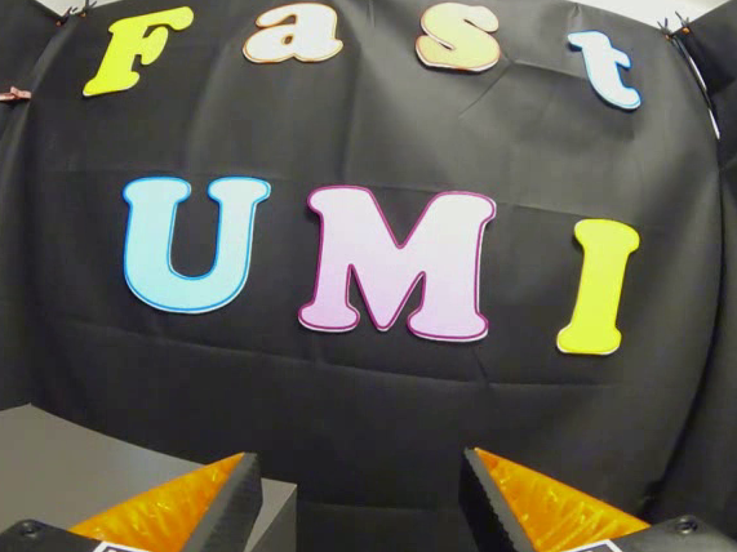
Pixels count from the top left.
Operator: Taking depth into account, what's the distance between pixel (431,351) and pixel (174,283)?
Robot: They're about 21.2 inches apart.
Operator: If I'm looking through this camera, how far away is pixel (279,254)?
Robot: The camera is 31.0 inches from pixel (279,254).
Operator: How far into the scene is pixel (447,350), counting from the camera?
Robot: Its depth is about 30.1 inches.
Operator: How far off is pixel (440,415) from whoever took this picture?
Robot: 29.9 inches.
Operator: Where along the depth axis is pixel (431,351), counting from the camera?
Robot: It's 30.1 inches away.
